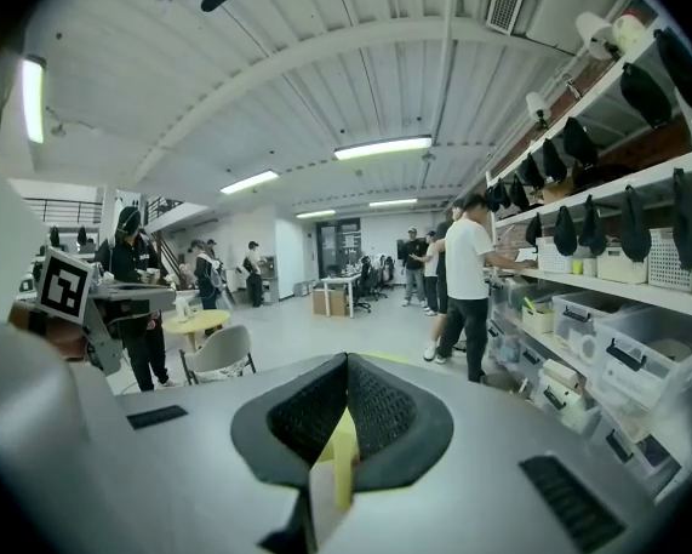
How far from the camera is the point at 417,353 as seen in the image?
2014 mm

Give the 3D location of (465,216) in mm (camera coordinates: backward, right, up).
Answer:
(-1329, 1018, 504)

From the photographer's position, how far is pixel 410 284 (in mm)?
3916

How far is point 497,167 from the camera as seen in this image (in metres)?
2.049

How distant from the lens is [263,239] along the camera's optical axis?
4863 millimetres

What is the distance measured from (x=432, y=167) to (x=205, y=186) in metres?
4.683

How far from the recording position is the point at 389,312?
361.0 centimetres

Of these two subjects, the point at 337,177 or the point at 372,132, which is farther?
the point at 337,177

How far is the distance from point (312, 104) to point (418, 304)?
4046 mm

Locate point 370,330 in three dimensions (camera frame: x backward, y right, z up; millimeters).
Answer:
(-2831, 380, -847)

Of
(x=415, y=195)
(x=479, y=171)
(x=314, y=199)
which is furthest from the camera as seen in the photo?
(x=314, y=199)

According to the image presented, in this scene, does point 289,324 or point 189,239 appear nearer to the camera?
point 289,324

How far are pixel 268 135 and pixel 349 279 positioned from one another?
104.24 inches

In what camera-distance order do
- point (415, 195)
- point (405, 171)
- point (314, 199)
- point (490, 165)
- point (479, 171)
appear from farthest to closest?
point (314, 199), point (415, 195), point (405, 171), point (479, 171), point (490, 165)

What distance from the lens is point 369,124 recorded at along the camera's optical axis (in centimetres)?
189.9

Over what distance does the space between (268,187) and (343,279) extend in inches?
105.89

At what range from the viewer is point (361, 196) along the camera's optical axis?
4681 mm

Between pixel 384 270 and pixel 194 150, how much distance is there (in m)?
4.665

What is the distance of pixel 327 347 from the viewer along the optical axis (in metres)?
2.349

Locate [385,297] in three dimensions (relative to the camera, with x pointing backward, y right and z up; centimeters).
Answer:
(-483.0, 107.1, -55.9)

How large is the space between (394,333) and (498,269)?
1633mm

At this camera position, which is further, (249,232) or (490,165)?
(249,232)

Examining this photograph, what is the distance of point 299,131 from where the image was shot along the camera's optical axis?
198.2 centimetres
